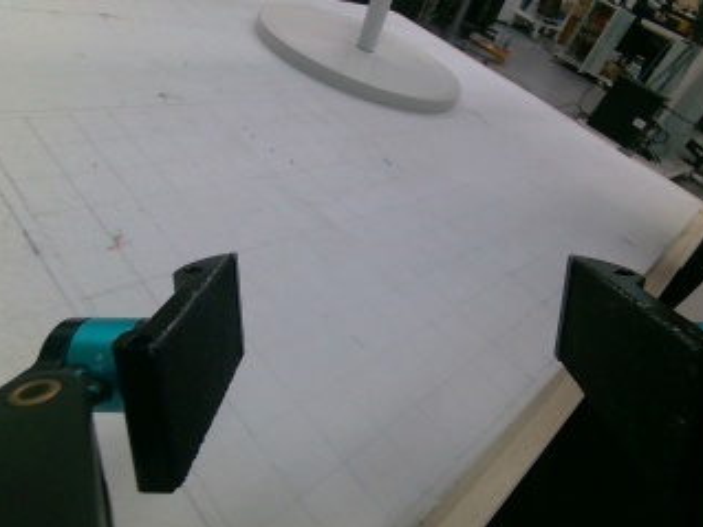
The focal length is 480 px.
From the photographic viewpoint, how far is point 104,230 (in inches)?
7.50

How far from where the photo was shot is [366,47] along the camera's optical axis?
1.510 ft

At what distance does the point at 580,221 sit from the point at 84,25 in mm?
381

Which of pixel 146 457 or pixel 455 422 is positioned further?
pixel 455 422

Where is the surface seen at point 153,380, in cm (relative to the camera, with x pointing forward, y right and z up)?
(6.7, -2.8, -1.6)

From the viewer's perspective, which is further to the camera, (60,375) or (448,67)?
(448,67)

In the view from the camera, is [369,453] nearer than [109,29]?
Yes

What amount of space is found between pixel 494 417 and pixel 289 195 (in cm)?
14.8

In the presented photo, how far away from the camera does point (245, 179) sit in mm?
252

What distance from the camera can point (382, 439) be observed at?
0.164 m

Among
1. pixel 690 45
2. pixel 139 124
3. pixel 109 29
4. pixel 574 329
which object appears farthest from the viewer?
pixel 690 45

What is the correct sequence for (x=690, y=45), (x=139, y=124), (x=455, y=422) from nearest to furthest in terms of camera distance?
(x=455, y=422) → (x=139, y=124) → (x=690, y=45)

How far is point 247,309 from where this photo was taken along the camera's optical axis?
0.611ft

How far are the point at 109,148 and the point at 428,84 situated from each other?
1.011 feet

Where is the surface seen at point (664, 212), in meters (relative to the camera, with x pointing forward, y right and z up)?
(0.453, 0.300, 0.049)

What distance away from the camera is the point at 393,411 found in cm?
17.5

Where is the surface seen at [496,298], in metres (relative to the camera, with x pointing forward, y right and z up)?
(0.250, 0.076, -0.018)

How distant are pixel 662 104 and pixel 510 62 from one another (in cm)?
114.3

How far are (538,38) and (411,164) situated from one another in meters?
4.628

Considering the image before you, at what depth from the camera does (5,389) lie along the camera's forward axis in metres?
0.064

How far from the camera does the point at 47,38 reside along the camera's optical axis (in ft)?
0.955

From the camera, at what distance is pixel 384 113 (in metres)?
0.388

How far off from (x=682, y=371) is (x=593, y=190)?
0.403 m
